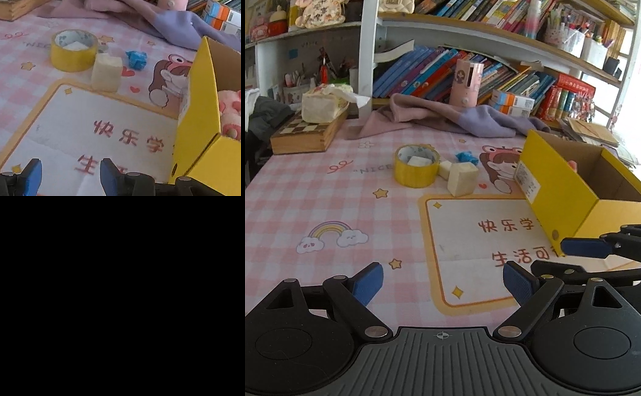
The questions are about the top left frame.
(1) How far is the yellow tape roll at pixel (74, 50) from me, looking through this camera?
Solution: 37.9 cm
(2) Which is nearest the camera out of point (221, 149) and point (9, 169)?
Solution: point (221, 149)
(3) What distance is the cream cube at pixel (106, 72) from the camera at?
Solution: 35.5 cm
(4) Is point (207, 162) set back farther from the camera than point (223, 98)? (yes/no)
Solution: no
